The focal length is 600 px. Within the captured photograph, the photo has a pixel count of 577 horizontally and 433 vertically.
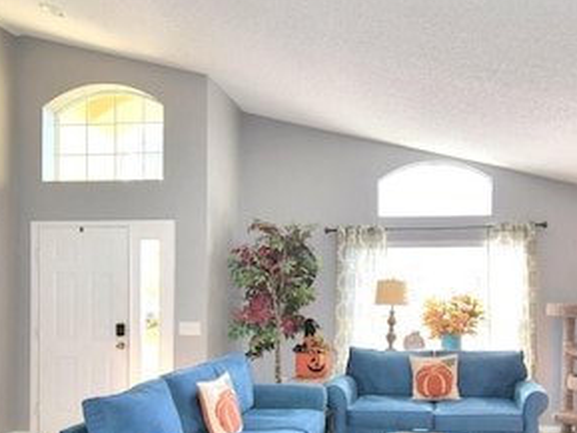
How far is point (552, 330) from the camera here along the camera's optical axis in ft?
17.7

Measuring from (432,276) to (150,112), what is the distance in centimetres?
303

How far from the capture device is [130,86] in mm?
5680

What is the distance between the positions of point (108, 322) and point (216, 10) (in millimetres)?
2927

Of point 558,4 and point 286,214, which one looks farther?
point 286,214

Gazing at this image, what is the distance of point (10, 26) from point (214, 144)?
2015 mm

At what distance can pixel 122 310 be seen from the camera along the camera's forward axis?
17.8 ft

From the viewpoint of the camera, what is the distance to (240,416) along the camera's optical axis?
153 inches

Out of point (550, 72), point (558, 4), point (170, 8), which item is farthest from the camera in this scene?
point (170, 8)

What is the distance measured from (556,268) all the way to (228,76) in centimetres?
345

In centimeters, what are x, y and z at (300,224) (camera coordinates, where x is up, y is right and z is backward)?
(-10, 14, -609)

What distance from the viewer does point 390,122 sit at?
5.13 metres

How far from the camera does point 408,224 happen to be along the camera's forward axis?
5.82 metres

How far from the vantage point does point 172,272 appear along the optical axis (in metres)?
5.36

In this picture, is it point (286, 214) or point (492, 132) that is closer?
point (492, 132)

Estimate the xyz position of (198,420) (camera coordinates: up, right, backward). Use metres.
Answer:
(-1.25, -0.54, -3.58)

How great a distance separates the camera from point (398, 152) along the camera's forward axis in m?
5.94

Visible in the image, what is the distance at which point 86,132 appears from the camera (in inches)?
232

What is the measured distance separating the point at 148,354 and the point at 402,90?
314cm

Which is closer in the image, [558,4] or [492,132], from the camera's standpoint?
[558,4]

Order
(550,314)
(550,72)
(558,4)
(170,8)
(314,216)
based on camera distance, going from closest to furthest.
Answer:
(558,4) < (550,72) < (170,8) < (550,314) < (314,216)

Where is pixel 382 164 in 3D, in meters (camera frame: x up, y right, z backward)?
(0.49, 0.95, -5.95)

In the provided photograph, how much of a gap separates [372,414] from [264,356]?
176 cm
